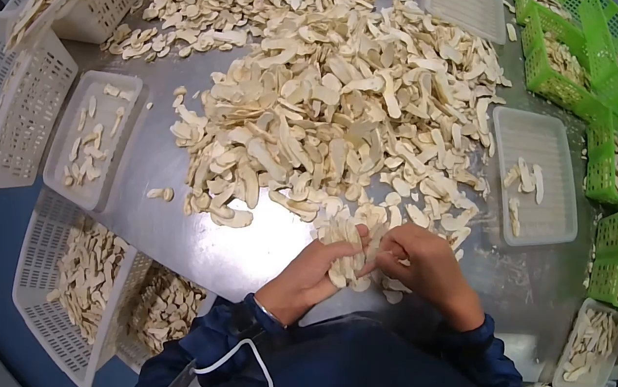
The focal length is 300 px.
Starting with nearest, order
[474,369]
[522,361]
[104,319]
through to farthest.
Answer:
[474,369] → [522,361] → [104,319]

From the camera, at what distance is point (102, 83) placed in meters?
0.51

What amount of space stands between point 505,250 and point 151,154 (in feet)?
2.19

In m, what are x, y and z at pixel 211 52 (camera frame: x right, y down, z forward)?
(-0.199, -0.276, 0.523)

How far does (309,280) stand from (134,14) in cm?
73.2

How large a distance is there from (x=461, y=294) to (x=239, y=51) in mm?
555

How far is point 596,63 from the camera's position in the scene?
0.39 metres

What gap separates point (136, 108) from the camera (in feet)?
1.64

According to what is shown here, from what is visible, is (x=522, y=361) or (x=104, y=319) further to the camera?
(x=104, y=319)

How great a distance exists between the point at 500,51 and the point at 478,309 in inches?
22.83

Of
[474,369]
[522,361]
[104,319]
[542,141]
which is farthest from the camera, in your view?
[104,319]

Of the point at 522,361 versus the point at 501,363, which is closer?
the point at 501,363

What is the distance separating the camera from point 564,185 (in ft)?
1.50

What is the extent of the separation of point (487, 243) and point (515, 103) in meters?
0.31

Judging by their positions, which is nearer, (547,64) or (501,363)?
(501,363)

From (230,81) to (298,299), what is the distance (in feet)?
1.21

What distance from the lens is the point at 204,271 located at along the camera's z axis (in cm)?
44.9

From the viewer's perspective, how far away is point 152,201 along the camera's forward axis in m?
0.47

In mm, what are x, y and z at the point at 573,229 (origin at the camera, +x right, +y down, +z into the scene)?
(530, 81, 423)

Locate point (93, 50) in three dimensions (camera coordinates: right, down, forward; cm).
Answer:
(-55.6, -34.5, 54.1)

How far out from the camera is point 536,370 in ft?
1.30

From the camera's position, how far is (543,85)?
474 millimetres

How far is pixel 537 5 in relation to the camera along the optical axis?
449 millimetres
